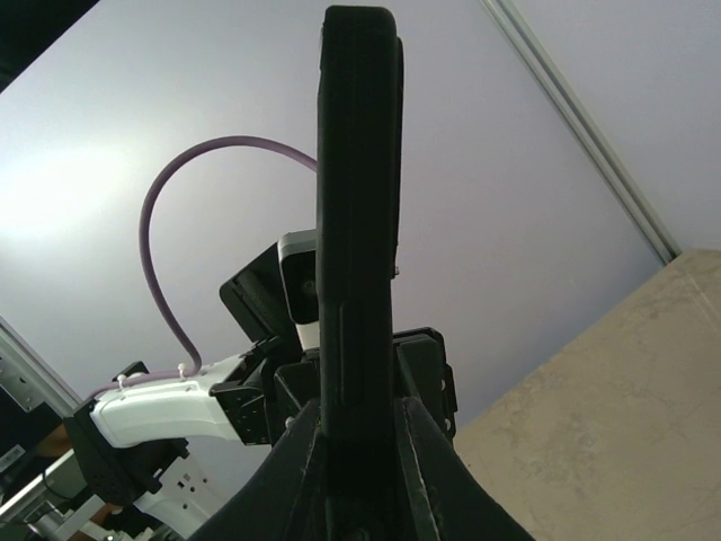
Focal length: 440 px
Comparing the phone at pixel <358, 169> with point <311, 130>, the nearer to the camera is the phone at pixel <358, 169>.
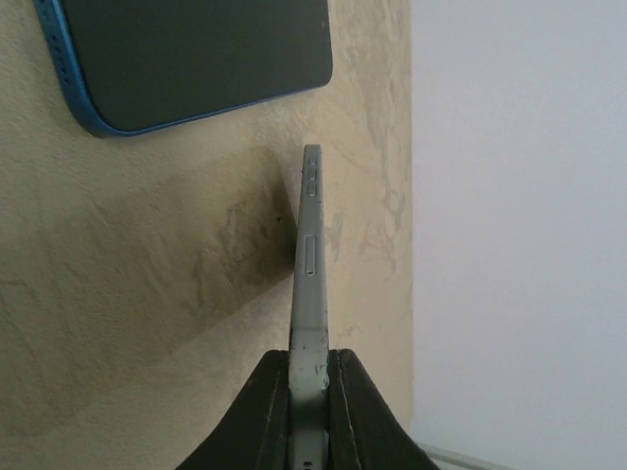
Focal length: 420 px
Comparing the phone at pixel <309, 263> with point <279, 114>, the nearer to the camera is the phone at pixel <309, 263>.
